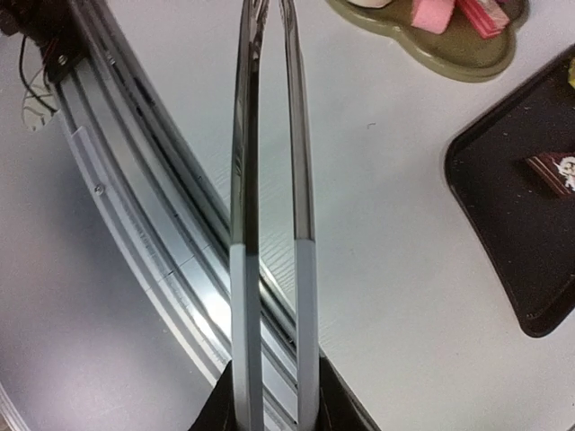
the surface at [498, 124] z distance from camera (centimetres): 26.3
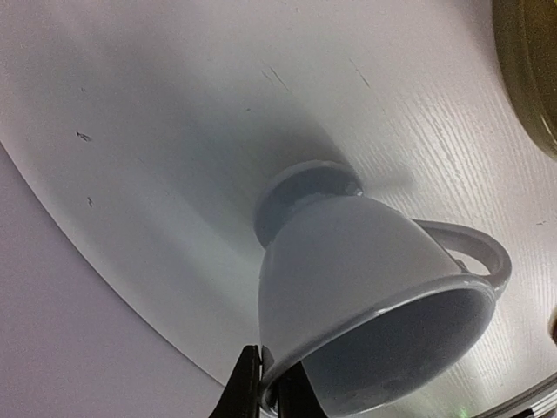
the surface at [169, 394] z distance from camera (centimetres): 22.5
